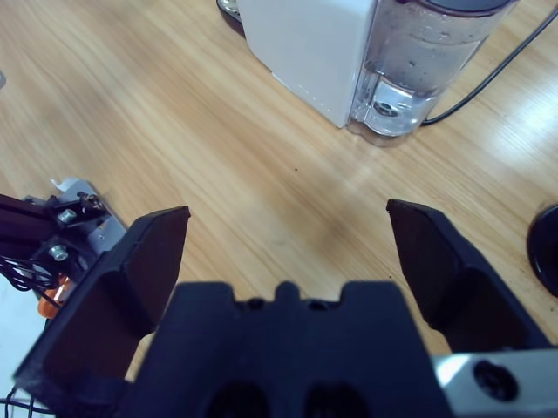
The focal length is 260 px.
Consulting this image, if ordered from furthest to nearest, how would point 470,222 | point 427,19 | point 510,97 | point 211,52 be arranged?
1. point 211,52
2. point 510,97
3. point 470,222
4. point 427,19

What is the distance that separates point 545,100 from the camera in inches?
12.01

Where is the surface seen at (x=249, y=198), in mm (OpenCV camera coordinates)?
(-43, -28, 308)

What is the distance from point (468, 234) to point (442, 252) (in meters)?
0.247

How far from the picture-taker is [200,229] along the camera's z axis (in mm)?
304

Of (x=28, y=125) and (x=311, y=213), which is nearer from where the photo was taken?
(x=311, y=213)

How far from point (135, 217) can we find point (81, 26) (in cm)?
34.9

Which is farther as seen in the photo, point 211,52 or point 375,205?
point 211,52

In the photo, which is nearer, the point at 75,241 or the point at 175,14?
the point at 75,241

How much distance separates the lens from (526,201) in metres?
0.281

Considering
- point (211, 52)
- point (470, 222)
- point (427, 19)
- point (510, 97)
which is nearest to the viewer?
point (427, 19)

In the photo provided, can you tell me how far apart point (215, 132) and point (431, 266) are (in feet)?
1.017

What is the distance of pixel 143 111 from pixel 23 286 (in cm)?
24.8

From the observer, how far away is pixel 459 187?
0.954 ft

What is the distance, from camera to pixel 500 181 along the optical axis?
288 mm

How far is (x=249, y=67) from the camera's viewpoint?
0.351m

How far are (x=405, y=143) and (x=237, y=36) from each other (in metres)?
0.277

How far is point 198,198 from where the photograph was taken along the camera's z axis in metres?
0.313

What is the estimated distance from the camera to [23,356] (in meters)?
0.288

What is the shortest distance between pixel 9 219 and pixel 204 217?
175mm

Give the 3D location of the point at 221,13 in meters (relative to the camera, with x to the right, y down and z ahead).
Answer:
(-0.090, -0.290, 0.357)

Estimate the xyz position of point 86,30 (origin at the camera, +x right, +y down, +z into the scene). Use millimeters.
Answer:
(-314, -300, 394)

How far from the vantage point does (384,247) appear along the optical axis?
28.2cm
